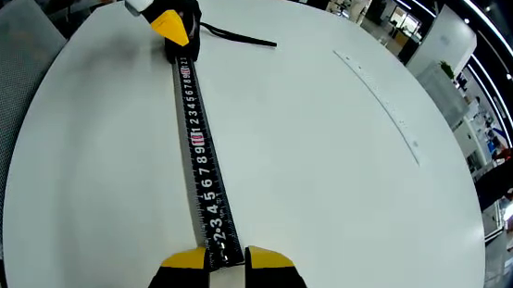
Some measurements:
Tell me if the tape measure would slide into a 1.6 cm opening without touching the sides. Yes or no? no
